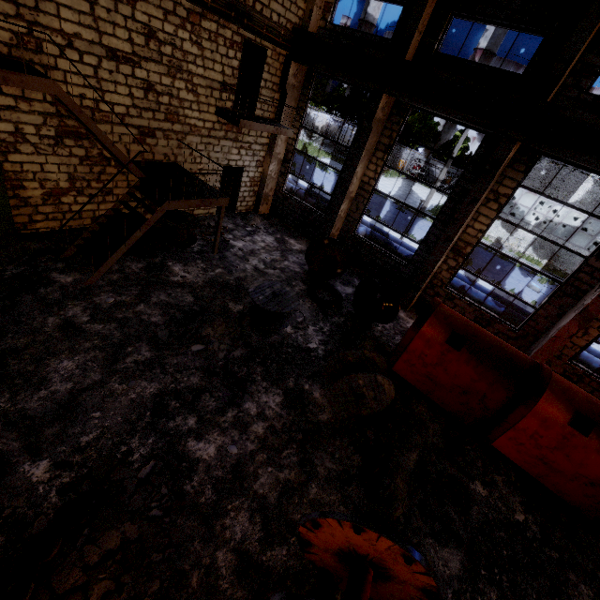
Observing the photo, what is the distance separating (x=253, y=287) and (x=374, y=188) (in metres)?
7.01

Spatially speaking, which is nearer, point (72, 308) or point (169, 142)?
point (72, 308)

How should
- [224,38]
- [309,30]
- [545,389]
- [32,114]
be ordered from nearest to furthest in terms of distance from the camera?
[545,389], [32,114], [224,38], [309,30]

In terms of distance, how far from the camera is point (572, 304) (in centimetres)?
957

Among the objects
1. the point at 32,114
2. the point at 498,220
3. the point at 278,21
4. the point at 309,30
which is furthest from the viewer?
the point at 498,220

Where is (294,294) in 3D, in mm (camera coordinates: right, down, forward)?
(-160, -160, 9297)

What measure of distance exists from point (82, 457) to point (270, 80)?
1369 centimetres

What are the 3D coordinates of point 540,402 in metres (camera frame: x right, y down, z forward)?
(5.62, 2.40, 7.01)

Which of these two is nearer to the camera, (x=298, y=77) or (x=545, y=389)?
(x=545, y=389)

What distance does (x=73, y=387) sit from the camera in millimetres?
5699

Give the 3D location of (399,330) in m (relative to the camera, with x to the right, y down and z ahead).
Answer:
(3.66, 1.12, 10.99)

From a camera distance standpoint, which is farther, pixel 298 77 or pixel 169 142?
pixel 298 77

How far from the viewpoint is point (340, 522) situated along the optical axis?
3861mm

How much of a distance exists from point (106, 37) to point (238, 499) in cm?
1124

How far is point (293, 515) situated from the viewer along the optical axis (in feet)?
17.0

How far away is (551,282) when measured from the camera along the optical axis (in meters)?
24.1

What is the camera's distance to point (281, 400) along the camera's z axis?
22.9 ft

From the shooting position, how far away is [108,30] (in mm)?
7695

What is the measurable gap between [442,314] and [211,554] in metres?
7.31

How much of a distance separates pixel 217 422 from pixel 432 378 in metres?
5.72

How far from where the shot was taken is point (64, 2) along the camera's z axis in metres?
6.88

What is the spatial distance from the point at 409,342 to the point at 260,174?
10.9 m

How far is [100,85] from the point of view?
323 inches
